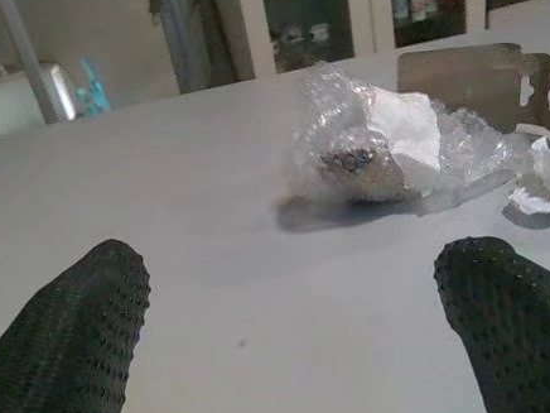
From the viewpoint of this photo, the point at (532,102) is 352 mm away.
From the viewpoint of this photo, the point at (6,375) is 60 mm away.
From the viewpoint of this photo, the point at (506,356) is 80 mm away.
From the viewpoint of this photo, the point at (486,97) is 358 mm away.
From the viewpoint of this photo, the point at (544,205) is 258 mm away.
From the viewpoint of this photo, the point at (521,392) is 76 mm away.
